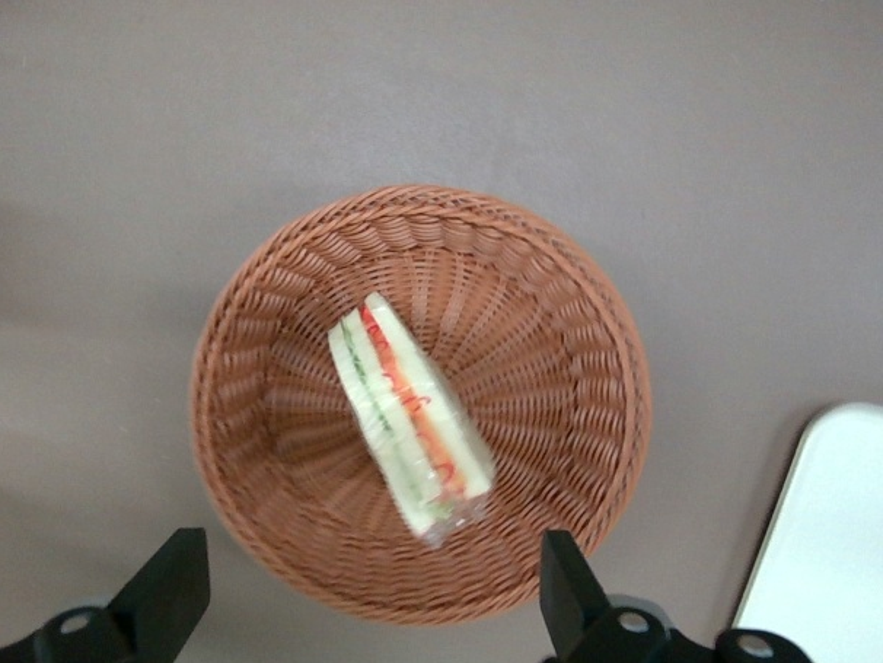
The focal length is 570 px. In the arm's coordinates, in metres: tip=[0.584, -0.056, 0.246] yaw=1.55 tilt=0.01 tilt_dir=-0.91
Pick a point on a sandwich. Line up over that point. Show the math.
Sandwich: at (410, 416)
Going straight down, the gripper lands at: (400, 402)
Gap right in the image ≈ 0.005 m
Gap up in the image ≈ -0.007 m
Image right, in the arm's axes = (cos(yaw), sin(yaw)) = (cos(1.55), sin(1.55)) = (0.021, 1.000)
Image up, in the arm's axes = (-sin(yaw), cos(yaw)) = (-1.000, 0.021)
Move = gap right × image right + gap up × image up = 0.005 × (0.021, 1.000) + (-0.007) × (-1.000, 0.021) = (0.007, 0.005) m
Target = tip + move = (0.584, -0.056) + (0.007, 0.005) = (0.591, -0.051) m
Distance to move = √(0.007² + 0.005²) = 0.009 m
Lined up before the move (within 0.02 m)? 0.009 < 0.02, so yes
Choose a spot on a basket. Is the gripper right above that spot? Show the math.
Basket: at (563, 366)
Going straight down, the gripper lands at: (400, 402)
Gap right in the image ≈ 0.110 m
Gap up in the image ≈ 0.004 m
Image right, in the arm's axes = (cos(yaw), sin(yaw)) = (cos(1.55), sin(1.55)) = (0.021, 1.000)
Image up, in the arm's axes = (-sin(yaw), cos(yaw)) = (-1.000, 0.021)
Move = gap right × image right + gap up × image up = 0.110 × (0.021, 1.000) + 0.004 × (-1.000, 0.021) = (-0.002, 0.110) m
Target = tip + move = (0.584, -0.056) + (-0.002, 0.110) = (0.582, 0.054) m
Distance to move = √((-0.002)² + 0.110²) = 0.110 m
Lined up (within 0.02 m)? 0.110 ≥ 0.02, so no
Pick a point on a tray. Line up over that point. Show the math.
Tray: at (825, 554)
Going straight down, the gripper lands at: (400, 402)
Gap right in the image ≈ 0.323 m
Gap up in the image ≈ -0.150 m
Image right, in the arm's axes = (cos(yaw), sin(yaw)) = (cos(1.55), sin(1.55)) = (0.021, 1.000)
Image up, in the arm's axes = (-sin(yaw), cos(yaw)) = (-1.000, 0.021)
Move = gap right × image right + gap up × image up = 0.323 × (0.021, 1.000) + (-0.150) × (-1.000, 0.021) = (0.157, 0.320) m
Target = tip + move = (0.584, -0.056) + (0.157, 0.320) = (0.741, 0.264) m
Distance to move = √(0.157² + 0.320²) = 0.356 m
Lined up before the move (within 0.02 m)? 0.356 ≥ 0.02, so no
